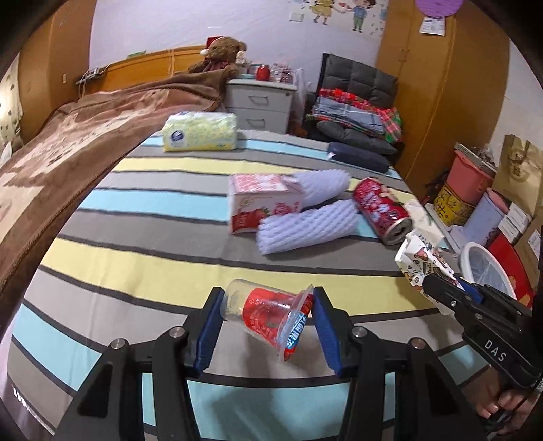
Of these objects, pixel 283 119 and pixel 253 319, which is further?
pixel 283 119

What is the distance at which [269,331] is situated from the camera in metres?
0.093

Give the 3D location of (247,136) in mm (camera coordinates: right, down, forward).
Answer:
(-44, -210, 397)

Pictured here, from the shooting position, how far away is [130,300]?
0.140 meters

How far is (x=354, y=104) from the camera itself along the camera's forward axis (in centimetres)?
89.8

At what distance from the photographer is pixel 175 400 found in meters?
0.040

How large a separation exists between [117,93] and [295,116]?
1179 millimetres

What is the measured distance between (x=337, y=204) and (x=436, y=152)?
3.265ft

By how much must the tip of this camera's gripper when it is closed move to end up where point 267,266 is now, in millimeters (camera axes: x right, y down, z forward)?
(-1, -8, 57)

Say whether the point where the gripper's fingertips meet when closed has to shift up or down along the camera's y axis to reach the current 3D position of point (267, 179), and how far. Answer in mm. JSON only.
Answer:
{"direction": "up", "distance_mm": 90}

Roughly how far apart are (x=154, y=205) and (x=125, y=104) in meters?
1.076

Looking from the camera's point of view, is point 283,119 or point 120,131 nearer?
point 120,131

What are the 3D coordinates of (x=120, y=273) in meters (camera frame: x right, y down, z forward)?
(-0.136, 0.033, 0.154)

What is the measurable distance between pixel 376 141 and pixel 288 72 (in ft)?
2.301

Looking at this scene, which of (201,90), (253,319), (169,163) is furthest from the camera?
(201,90)

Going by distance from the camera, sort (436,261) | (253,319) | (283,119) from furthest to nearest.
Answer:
(283,119)
(436,261)
(253,319)

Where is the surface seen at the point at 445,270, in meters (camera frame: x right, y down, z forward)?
(0.159, 0.030, 0.136)

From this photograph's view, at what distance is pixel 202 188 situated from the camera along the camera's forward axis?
0.839 feet

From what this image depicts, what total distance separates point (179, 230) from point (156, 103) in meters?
0.982

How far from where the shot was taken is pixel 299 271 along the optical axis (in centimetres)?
18.9

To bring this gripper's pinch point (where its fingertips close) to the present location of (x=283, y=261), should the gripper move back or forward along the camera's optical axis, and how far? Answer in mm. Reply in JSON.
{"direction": "forward", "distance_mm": 63}

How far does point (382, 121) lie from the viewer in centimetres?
83.1

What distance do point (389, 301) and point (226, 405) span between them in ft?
0.560

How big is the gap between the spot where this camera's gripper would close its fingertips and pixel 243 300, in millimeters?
29

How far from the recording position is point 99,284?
0.141 m

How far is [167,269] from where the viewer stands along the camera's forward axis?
0.549 feet

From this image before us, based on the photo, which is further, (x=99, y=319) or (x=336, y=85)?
(x=336, y=85)
